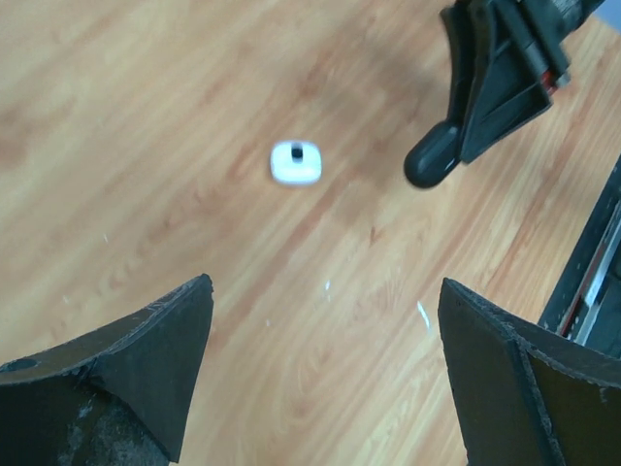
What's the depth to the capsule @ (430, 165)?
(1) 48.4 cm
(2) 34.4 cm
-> 2
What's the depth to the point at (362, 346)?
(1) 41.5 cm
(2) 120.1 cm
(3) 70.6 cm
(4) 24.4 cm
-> 1
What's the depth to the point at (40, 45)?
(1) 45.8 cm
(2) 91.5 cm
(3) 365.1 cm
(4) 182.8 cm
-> 1
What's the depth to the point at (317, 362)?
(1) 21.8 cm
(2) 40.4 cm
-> 2
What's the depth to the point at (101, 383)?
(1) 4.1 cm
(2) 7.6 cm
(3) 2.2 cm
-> 2
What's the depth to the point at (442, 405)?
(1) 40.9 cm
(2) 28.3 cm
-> 1
